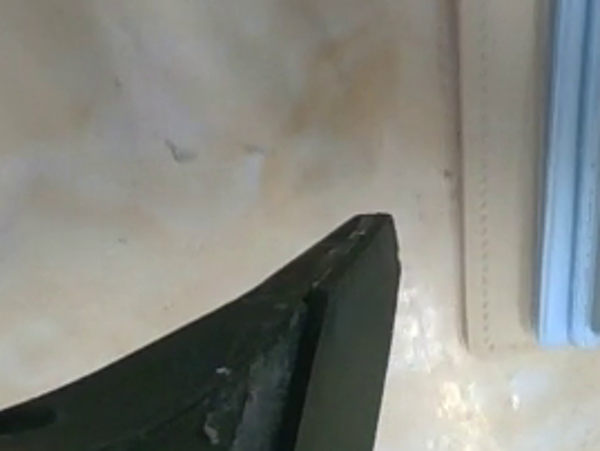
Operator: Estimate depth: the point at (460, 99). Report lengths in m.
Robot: Roughly 0.159m.
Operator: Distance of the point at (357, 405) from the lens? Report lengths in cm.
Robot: It's 12.8cm away.
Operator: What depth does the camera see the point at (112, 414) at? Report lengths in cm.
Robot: Estimated at 8.3cm.
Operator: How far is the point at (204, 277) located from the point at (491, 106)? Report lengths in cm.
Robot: Around 5.6cm.
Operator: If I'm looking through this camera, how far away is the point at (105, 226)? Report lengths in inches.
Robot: It's 6.5in away.
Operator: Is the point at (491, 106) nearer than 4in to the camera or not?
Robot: no
